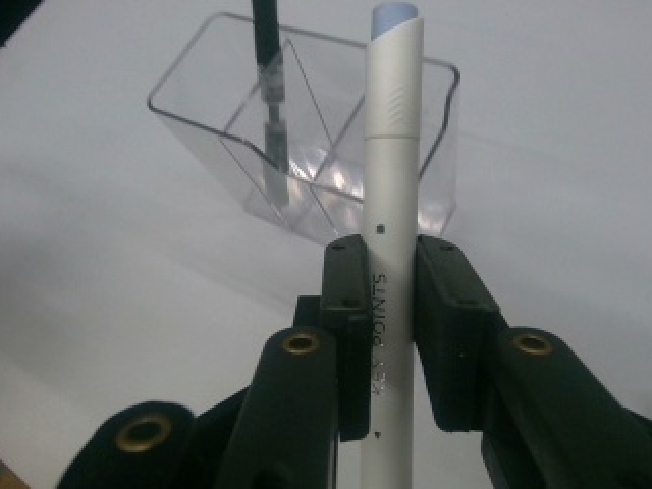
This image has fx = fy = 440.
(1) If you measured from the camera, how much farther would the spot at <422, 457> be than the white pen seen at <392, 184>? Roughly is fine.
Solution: approximately 5 inches
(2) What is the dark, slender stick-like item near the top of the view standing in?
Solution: A clear divided container
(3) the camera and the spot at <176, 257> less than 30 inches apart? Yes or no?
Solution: yes
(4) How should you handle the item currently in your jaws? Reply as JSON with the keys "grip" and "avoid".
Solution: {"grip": "gentle but firm, around the middle of the body", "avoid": "squeezing too hard or letting it tilt"}
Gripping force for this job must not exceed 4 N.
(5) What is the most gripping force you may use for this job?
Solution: 4 N
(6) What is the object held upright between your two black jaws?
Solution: It is a white pen or marker with a pale blue end.
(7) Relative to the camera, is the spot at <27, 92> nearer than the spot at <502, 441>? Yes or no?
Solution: no
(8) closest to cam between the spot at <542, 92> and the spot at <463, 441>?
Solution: the spot at <463, 441>
